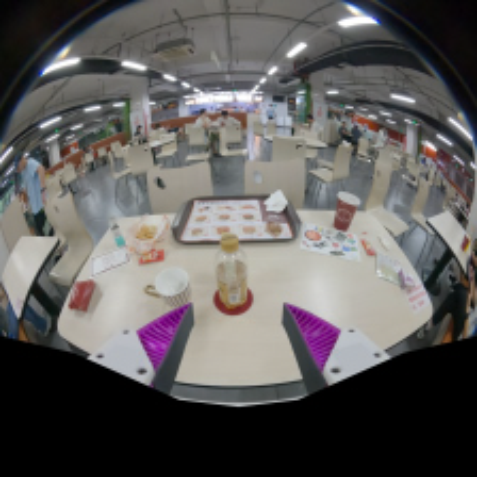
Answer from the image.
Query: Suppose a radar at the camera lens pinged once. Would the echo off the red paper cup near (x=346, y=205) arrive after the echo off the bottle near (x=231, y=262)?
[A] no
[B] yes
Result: [B] yes
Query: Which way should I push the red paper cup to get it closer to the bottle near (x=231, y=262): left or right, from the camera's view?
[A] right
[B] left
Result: [B] left
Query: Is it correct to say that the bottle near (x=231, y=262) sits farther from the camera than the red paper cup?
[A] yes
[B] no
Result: [B] no
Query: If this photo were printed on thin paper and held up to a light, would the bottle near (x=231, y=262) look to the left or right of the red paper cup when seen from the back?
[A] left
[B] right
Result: [B] right
